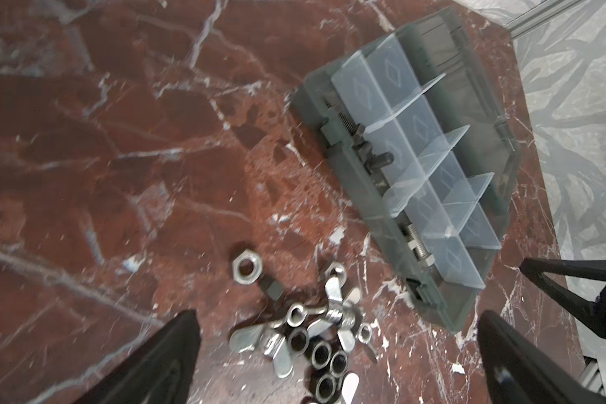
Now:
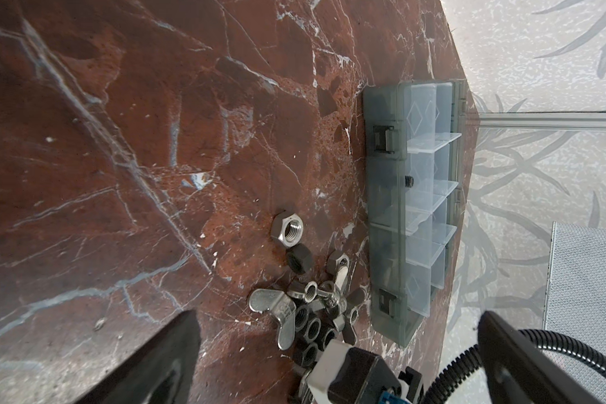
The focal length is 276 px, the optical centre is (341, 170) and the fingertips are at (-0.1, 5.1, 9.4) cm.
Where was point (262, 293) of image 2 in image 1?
[240, 333]
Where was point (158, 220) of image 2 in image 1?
[105, 310]
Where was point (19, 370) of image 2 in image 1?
out of view
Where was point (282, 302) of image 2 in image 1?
[264, 335]
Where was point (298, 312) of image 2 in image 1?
[292, 340]
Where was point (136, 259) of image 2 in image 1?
[97, 346]
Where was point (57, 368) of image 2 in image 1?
out of view
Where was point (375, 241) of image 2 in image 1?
[379, 232]
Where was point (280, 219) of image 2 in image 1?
[232, 262]
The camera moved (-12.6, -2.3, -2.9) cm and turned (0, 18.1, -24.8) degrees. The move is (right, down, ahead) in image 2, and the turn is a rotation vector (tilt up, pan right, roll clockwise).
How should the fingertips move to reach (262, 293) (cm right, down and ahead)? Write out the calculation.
Match in image 1: (240, 333)
Lens distortion: small
Corrected for the turn = (240, 333) rotated by (0, -18.1, 24.8) degrees = (45, 280)
Shift in x = 45 - 262 = -217 px
Pixels from centre = 45 - 341 = -296 px
Depth = (focal length * move right - pixels from centre * move ahead) / shift = (276 * (-12.6) - (-296) * (-2.9)) / (-217) = (-3477.6 - 858.4) / (-217) = -4336 / (-217) = 20.0 cm
Right of the camera: about -5.7 cm
Down from the camera: about 8.4 cm
From the fingertips = (right, down, depth) - fingertips = (-5.7, 8.4, 20.0) - (-0.1, 5.1, 9.4) = (-5.6, 3.3, 10.6) cm
Is that point where the fingertips would close? no
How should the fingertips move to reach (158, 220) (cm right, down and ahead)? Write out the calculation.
Match in image 1: (105, 310)
Lens distortion: small
Corrected for the turn = (105, 310) rotated by (0, -18.1, 24.8) degrees = (-180, 187)
Shift in x = -180 - 158 = -338 px
Pixels from centre = -180 - 341 = -521 px
Depth = (focal length * move right - pixels from centre * move ahead) / shift = (276 * (-12.6) - (-521) * (-2.9)) / (-338) = (-3477.6 - 1510.9) / (-338) = -4988.5 / (-338) = 14.8 cm
Right of the camera: about -9.8 cm
Down from the camera: about 2.5 cm
From the fingertips = (right, down, depth) - fingertips = (-9.8, 2.5, 14.8) - (-0.1, 5.1, 9.4) = (-9.7, -2.6, 5.4) cm
Is that point where the fingertips would close? no
